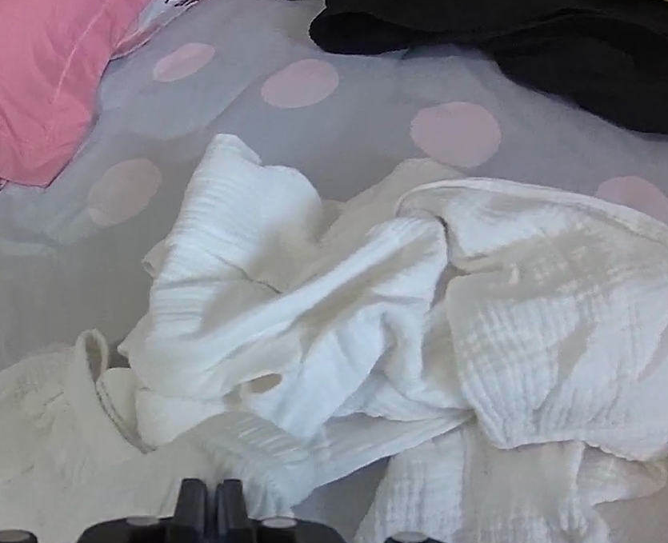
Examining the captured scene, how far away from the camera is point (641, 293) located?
24.8 cm

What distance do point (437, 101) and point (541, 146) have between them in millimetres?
95

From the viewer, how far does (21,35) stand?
0.529 metres

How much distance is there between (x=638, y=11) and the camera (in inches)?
16.10

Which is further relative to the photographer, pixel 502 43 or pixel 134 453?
pixel 502 43

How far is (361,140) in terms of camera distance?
1.498 feet

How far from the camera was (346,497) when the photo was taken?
11.58 inches

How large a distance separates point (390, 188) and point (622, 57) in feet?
0.755

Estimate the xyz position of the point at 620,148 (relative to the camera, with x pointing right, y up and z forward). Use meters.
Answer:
(0.219, 0.097, 0.410)

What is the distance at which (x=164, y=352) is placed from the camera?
268mm

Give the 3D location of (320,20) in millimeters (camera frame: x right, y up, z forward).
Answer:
(-4, 232, 521)

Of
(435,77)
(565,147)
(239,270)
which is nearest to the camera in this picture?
(239,270)

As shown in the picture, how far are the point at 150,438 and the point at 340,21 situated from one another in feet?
1.334

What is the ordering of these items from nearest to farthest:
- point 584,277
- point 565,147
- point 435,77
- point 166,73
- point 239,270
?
point 584,277 < point 239,270 < point 565,147 < point 435,77 < point 166,73

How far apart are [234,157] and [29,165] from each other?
290mm

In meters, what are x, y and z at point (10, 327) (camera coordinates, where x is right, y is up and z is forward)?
(-0.246, -0.039, 0.410)

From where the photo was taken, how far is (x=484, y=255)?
11.34 inches

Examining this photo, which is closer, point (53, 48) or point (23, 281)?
point (23, 281)

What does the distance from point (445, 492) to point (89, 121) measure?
47.9cm

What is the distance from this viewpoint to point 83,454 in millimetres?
289

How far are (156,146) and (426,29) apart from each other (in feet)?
0.844

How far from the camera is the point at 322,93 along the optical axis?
50.3 cm

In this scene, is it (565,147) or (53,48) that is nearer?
(565,147)
